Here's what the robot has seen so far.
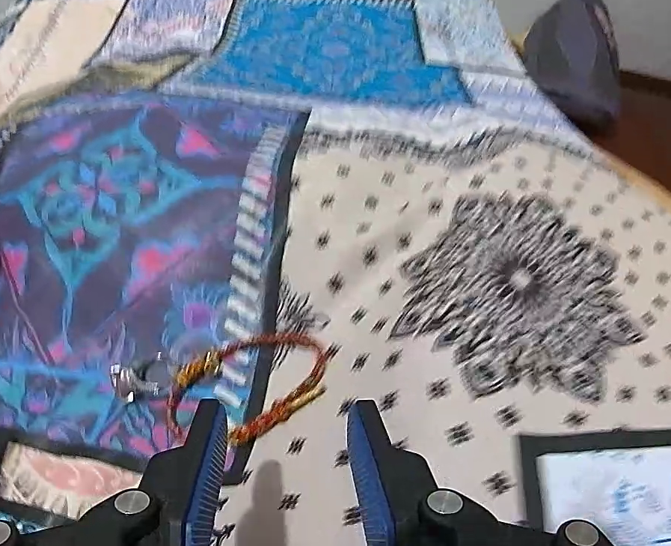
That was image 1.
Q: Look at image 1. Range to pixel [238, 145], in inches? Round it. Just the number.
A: 10
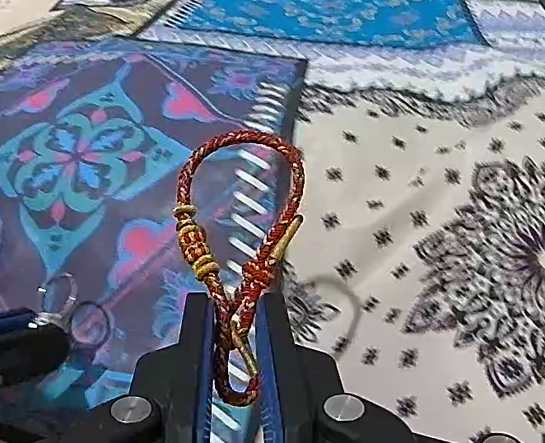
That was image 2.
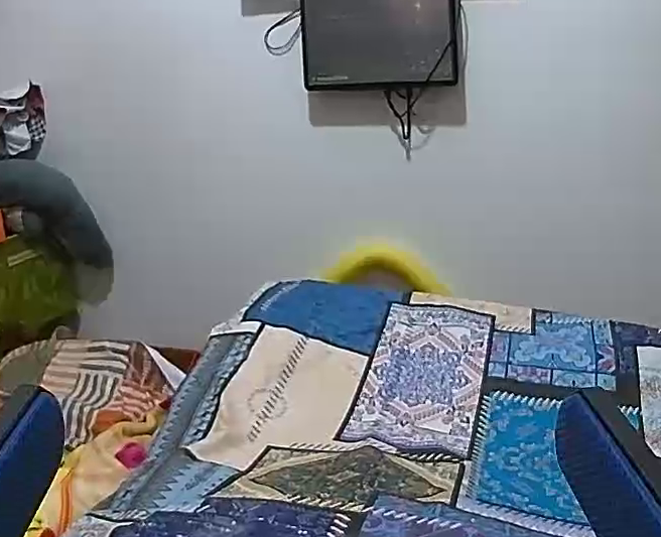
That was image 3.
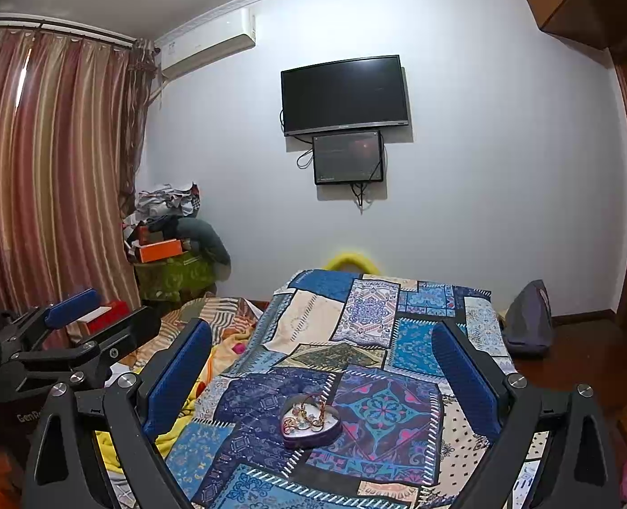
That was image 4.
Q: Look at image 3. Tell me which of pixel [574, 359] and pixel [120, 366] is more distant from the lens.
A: pixel [120, 366]
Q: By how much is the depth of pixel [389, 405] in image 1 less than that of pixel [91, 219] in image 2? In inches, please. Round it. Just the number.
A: 3
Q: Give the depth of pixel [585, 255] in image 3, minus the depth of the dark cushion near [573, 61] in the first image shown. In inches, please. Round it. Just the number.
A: 18
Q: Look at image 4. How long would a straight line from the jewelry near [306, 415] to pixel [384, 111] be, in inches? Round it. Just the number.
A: 57
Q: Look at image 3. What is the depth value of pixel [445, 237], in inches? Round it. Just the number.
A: 64
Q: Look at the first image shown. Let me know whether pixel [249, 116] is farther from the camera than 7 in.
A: yes
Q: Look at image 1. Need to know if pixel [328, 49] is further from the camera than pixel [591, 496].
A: yes
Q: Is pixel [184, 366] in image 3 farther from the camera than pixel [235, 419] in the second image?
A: yes
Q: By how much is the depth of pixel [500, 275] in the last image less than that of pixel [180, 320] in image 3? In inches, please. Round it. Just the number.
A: 20
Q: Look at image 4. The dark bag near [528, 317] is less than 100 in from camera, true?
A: yes
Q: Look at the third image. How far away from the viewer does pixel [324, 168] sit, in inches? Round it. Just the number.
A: 66
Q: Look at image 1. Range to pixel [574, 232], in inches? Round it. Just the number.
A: 7
